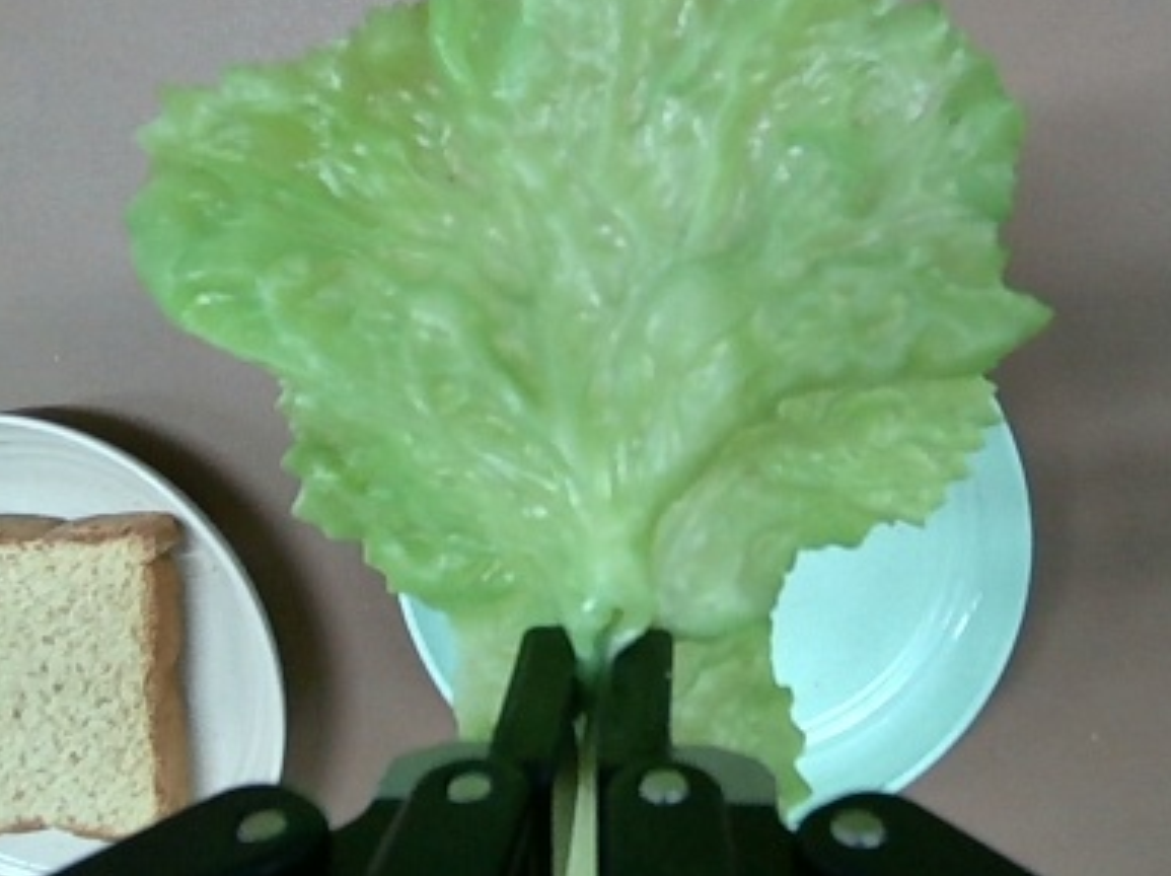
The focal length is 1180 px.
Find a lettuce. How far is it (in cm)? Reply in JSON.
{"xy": [606, 257], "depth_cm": 14.6}
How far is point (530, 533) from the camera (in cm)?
15.0
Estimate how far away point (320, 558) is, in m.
0.406
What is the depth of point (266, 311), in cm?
14.2
